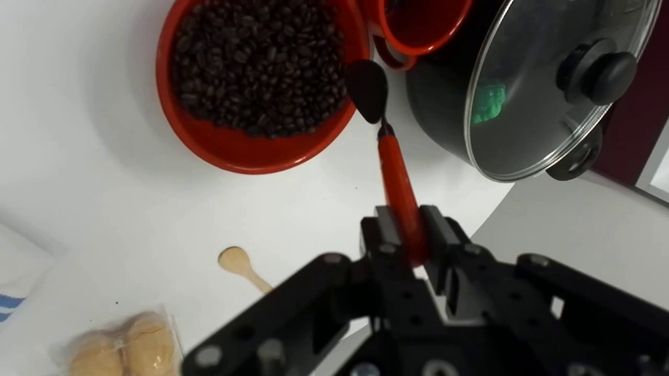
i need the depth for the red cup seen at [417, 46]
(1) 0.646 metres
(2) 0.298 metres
2
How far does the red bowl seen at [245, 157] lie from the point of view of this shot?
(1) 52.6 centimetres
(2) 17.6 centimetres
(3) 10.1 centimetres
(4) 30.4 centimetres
4
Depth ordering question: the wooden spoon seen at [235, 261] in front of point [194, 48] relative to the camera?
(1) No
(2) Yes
1
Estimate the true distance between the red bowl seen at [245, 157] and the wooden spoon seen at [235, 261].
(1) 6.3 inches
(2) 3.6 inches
1
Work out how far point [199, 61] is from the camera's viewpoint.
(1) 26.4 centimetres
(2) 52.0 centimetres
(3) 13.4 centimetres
1
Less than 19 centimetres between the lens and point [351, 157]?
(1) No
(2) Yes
1
